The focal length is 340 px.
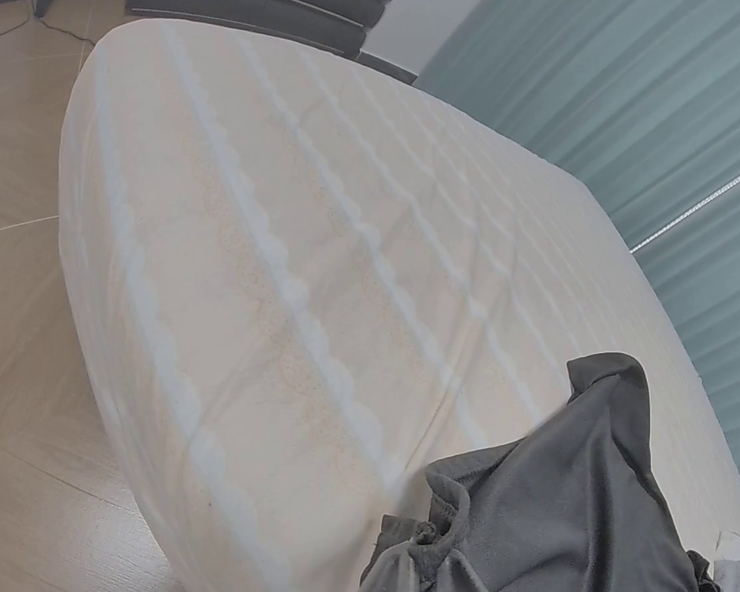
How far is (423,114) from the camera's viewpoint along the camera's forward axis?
20.03 inches

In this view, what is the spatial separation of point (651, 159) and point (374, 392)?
1.74m

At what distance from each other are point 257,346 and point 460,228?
0.802ft

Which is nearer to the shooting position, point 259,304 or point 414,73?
point 259,304

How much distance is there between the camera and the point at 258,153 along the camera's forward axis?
0.26 m

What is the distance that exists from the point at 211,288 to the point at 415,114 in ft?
1.39

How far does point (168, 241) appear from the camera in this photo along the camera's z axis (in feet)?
0.61

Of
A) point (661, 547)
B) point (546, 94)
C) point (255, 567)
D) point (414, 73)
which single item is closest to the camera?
point (255, 567)

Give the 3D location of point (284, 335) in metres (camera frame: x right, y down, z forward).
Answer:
(-0.045, 0.020, 0.183)

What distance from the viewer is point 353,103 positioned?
0.39 metres

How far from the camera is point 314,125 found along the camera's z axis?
0.32 meters

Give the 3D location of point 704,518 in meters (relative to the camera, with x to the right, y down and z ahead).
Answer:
(0.593, 0.366, 0.346)

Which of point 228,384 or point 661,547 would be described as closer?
point 228,384

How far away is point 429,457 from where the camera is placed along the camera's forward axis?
177mm

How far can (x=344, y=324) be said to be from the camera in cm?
20.5

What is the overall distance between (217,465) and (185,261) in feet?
0.35

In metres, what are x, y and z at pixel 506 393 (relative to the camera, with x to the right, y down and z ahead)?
(0.105, 0.072, 0.242)

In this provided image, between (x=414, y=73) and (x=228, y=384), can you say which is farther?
(x=414, y=73)

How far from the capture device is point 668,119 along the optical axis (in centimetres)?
113.2

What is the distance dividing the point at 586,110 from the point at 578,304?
1534 millimetres

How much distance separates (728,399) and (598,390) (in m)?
1.60

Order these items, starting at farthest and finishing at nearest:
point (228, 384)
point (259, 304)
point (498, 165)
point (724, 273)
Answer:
point (724, 273) > point (498, 165) > point (259, 304) > point (228, 384)

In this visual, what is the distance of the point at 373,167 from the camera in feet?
1.07
